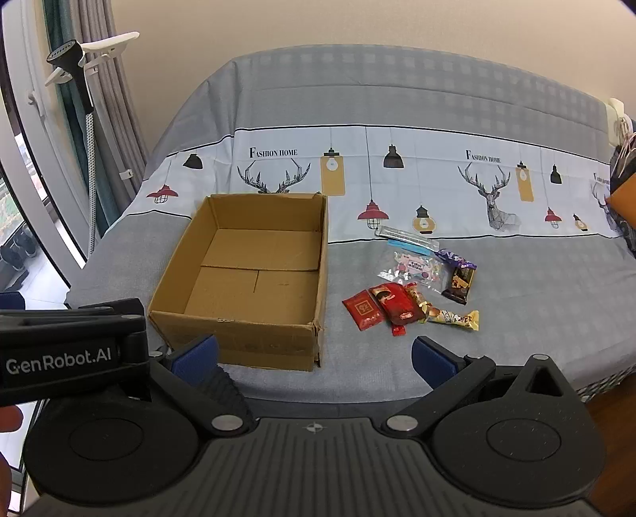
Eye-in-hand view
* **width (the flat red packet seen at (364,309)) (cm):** 5.6
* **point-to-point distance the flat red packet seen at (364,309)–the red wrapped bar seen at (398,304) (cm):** 6.7
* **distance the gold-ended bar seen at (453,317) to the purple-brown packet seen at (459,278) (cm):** 11.6
